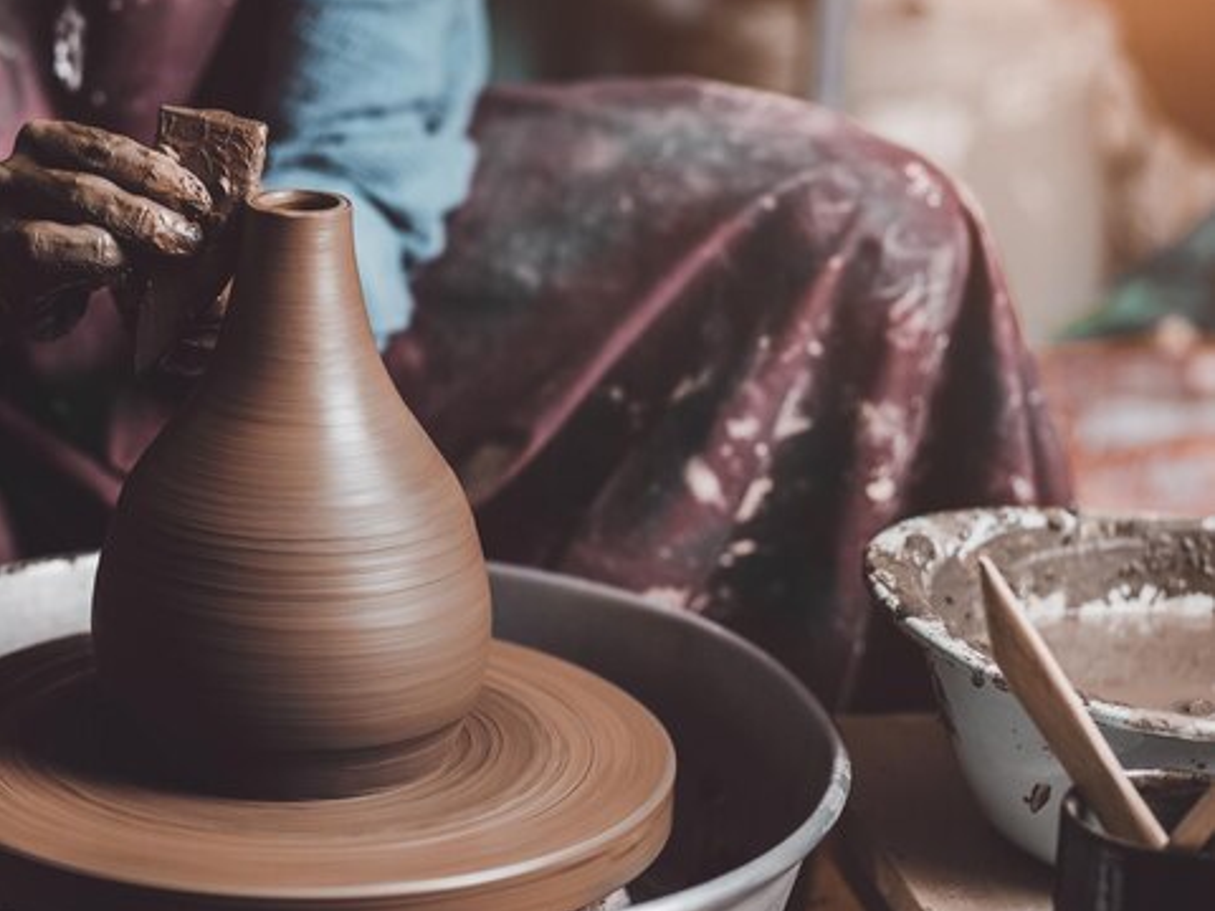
- From this photo, how wide is the clay vase @ (292, 545)?
- Maybe 153 millimetres.
- Roughly how long would you say the clay vase @ (292, 545) is?
- I make the clay vase @ (292, 545) about 246 millimetres.
- Can you estimate how wide the wooden tool @ (1064, 714) actually is?
- My estimate is 19 millimetres.
